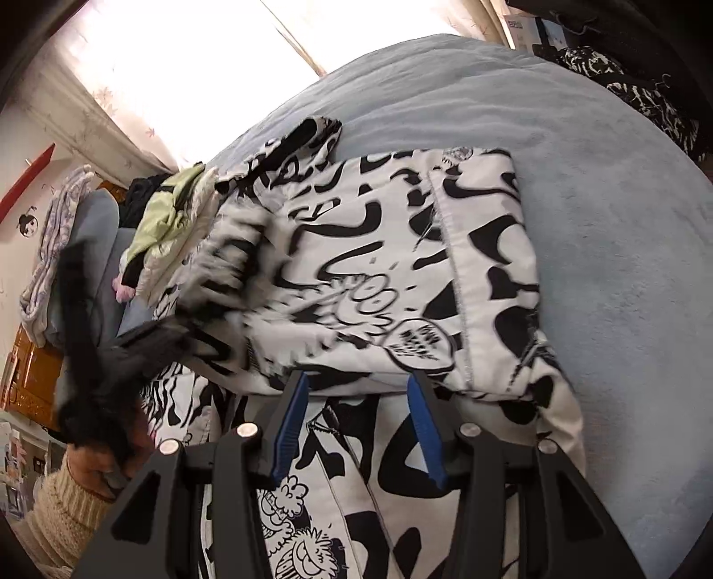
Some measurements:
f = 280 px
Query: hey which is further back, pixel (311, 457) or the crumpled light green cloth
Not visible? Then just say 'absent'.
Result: the crumpled light green cloth
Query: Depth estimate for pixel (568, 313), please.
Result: 13 centimeters
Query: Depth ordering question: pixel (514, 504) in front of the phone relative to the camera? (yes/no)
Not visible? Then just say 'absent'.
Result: absent
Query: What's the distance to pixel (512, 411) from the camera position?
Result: 12 centimeters
